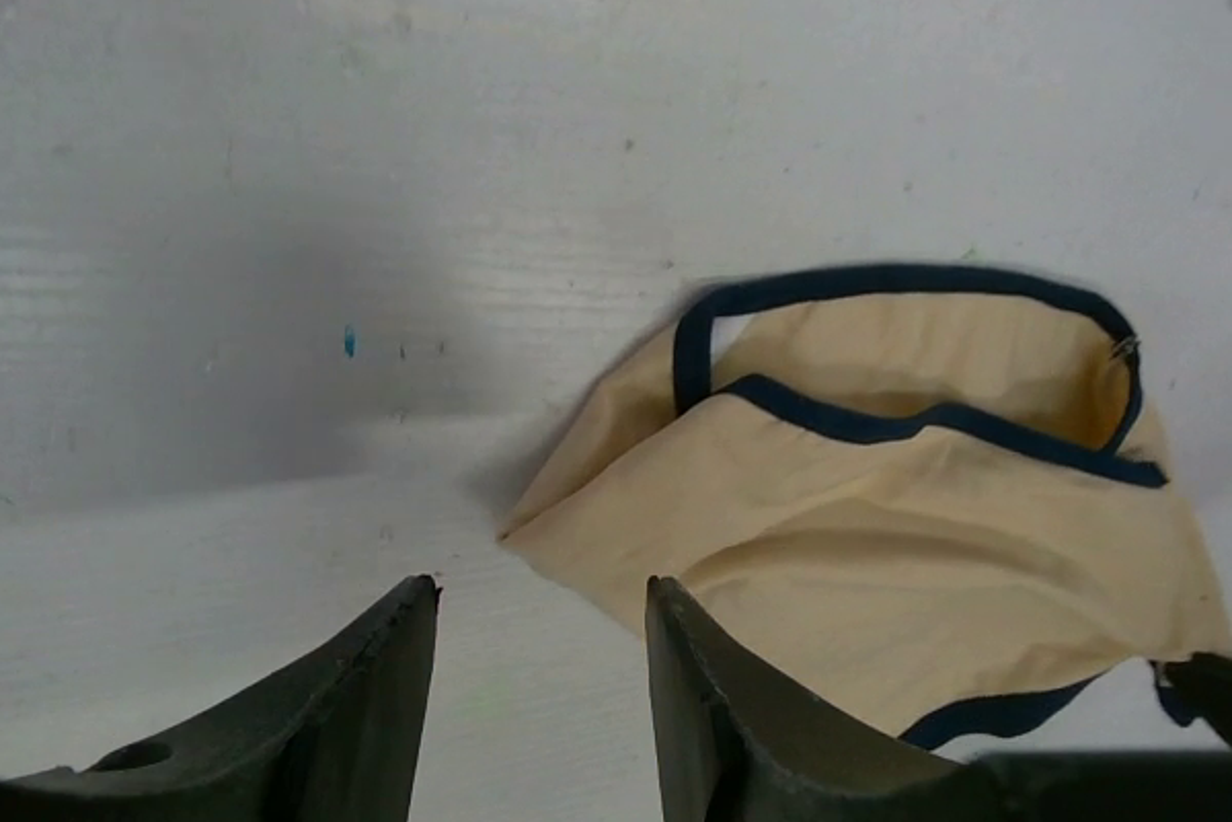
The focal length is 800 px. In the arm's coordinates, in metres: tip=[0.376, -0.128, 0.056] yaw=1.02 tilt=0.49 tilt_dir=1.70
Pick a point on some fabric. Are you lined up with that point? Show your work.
Fabric: at (910, 490)
Where the gripper would land: (478, 471)
Gap right in the picture ≈ 0.122 m
Gap up in the picture ≈ -0.028 m
Picture right, in the arm's axes = (cos(yaw), sin(yaw)) = (cos(1.02), sin(1.02)) = (0.523, 0.852)
Picture up, in the arm's axes = (-sin(yaw), cos(yaw)) = (-0.852, 0.523)
Move = gap right × picture right + gap up × picture up = 0.122 × (0.523, 0.852) + (-0.028) × (-0.852, 0.523) = (0.088, 0.089) m
Target = tip + move = (0.376, -0.128) + (0.088, 0.089) = (0.464, -0.039) m
Length of the move = √(0.088² + 0.089²) = 0.125 m
Lined up (within 0.02 m)? 0.125 ≥ 0.02, so no
